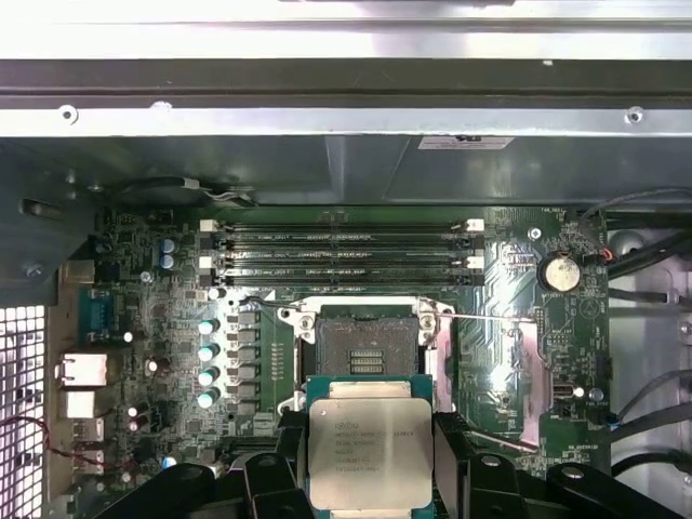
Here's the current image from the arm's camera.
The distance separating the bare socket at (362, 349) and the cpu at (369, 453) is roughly 10.5 centimetres.
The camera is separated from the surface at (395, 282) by 25.0 centimetres.
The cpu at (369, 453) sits 14.3 centimetres from the camera.
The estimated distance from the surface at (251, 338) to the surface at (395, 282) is 8.9 centimetres.
